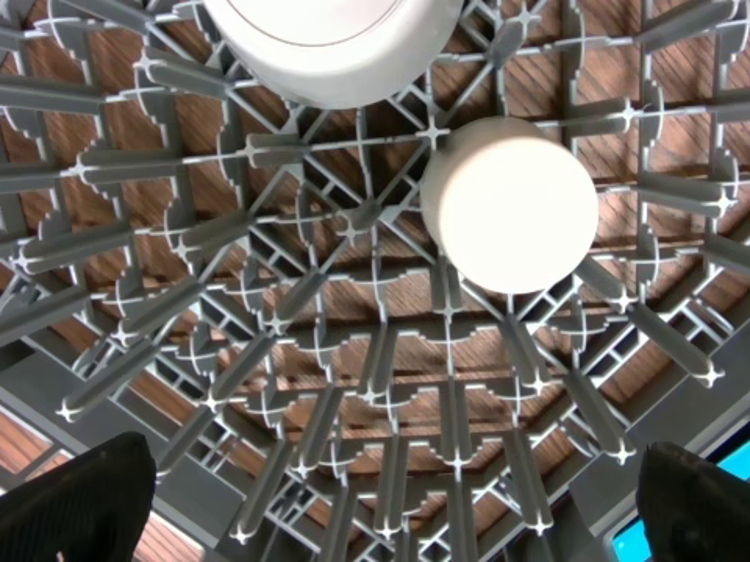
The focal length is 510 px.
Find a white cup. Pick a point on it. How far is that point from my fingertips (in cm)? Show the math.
Where the fingertips would meet: at (392, 462), depth ~ 9.5 cm
White cup: at (508, 203), depth ~ 17.8 cm
Ahead = object depth - fingertip depth = 17.8 - 9.5 = 8.3 cm
Right of the fingertips ~ 4.0 cm
Down from the fingertips ~ -6.1 cm
Total distance = sqrt(ahead**2 + right**2 + down**2) = sqrt(8.3**2 + 4.0**2 + (-6.1)**2) = 11.0 cm
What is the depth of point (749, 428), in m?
0.26
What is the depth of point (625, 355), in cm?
29.5
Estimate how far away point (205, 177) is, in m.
0.29
